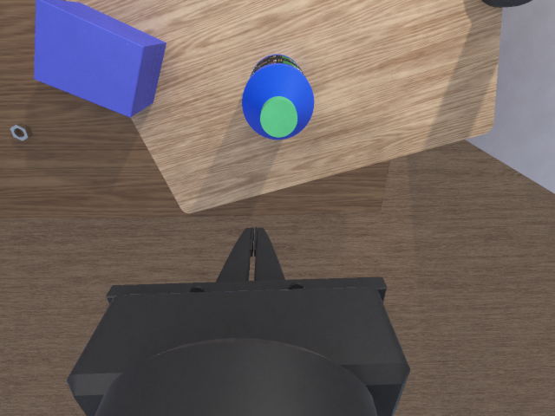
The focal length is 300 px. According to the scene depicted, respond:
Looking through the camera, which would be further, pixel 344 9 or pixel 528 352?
pixel 528 352

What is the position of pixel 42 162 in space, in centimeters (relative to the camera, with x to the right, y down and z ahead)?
(-34.2, -6.6, 43.5)

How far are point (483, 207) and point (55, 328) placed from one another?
259.9cm

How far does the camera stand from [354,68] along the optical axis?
374mm

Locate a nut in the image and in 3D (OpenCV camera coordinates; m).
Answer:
(18,133), at (-0.352, -0.101, 0.408)

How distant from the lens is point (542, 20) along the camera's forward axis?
0.572 meters

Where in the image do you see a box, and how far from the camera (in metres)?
[95,56], 0.298 metres

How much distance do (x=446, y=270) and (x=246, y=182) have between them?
164.8 centimetres

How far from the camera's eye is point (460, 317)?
1.914 m

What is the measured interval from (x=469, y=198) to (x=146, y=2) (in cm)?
156.3

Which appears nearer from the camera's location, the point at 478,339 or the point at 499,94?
the point at 499,94

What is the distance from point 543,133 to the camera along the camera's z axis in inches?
22.65

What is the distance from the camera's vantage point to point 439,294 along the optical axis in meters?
1.800

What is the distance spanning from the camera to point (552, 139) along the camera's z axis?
0.556 m

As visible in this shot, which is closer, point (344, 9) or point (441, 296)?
point (344, 9)

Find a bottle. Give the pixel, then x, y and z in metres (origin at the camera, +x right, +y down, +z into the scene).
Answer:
(277, 107), at (0.000, -0.079, 0.236)

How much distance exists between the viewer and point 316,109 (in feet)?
1.311

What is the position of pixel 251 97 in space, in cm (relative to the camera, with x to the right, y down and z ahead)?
(-2.4, -9.9, 26.8)

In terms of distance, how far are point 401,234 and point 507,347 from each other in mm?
1365

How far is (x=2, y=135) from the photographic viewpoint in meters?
0.414
